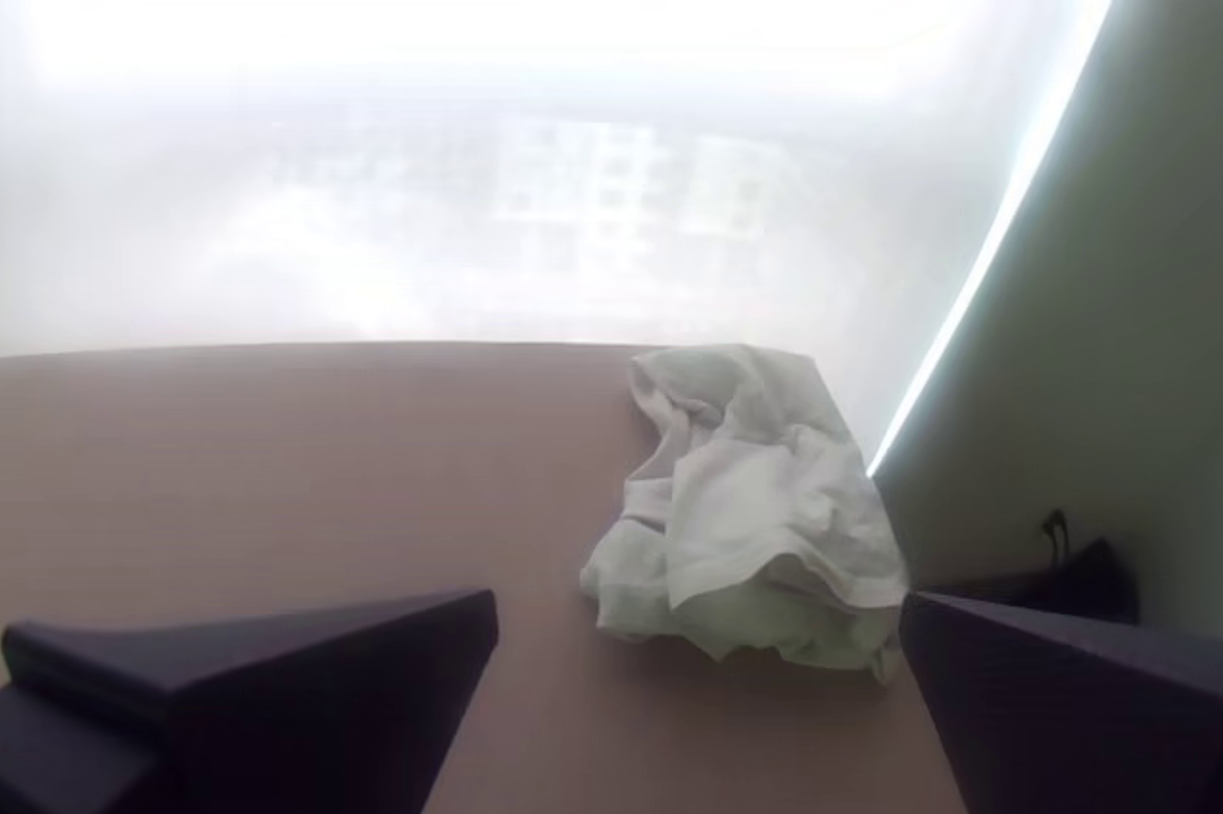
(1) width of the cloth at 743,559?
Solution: Width-wise, the cloth at 743,559 comes in at 6.8 inches.
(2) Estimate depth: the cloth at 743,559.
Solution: The cloth at 743,559 sits 13.3 inches from the camera.
